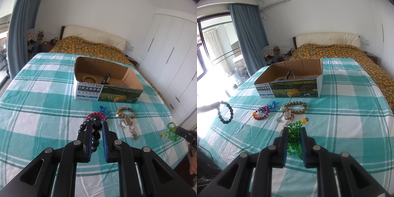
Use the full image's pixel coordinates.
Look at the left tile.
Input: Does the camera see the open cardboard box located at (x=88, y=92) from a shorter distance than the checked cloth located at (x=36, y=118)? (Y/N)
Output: N
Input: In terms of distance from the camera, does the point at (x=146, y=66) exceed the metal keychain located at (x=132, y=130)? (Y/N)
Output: Y
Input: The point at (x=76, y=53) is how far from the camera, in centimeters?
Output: 155.8 centimeters
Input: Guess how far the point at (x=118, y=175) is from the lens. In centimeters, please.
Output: 17.6 centimeters
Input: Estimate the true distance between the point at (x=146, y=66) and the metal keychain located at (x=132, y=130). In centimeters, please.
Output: 263.9 centimeters
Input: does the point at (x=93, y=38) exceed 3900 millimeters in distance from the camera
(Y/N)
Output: N
